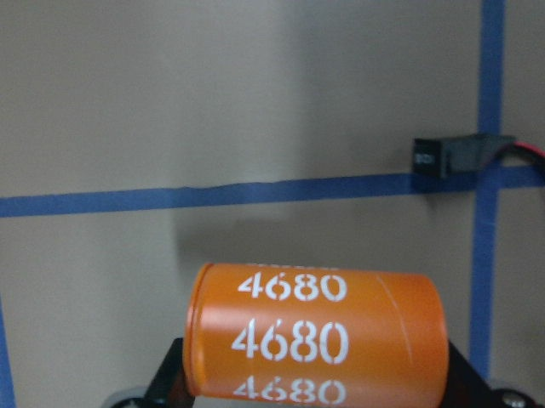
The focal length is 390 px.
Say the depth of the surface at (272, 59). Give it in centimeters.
Maybe 17.6 cm.
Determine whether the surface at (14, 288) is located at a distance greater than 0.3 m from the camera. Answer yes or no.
no
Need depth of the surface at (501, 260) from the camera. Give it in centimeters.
Around 17.9 cm.
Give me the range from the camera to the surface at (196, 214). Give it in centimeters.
That's 18.7 cm.
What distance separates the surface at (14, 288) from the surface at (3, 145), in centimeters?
Around 7.1 cm, point to point.
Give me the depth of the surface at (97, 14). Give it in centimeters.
Somewhere near 17.9 cm.
